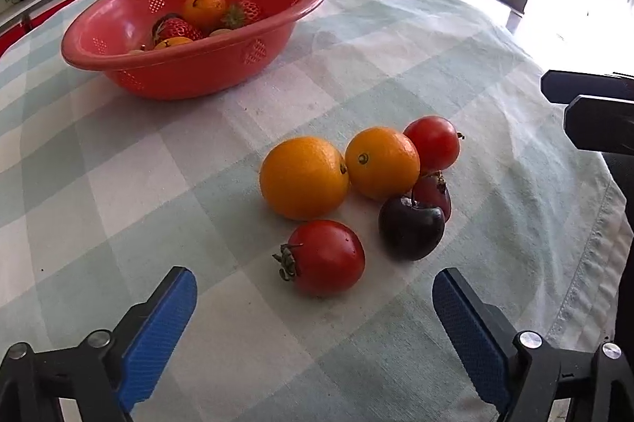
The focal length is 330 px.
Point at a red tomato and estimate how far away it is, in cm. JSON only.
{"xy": [322, 255], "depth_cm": 12.1}
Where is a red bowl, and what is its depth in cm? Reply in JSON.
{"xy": [100, 41], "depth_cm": 19.7}
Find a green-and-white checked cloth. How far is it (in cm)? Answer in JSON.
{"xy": [65, 191], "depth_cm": 15.7}
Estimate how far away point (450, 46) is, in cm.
26.3
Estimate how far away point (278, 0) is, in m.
0.24
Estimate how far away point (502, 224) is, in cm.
15.7
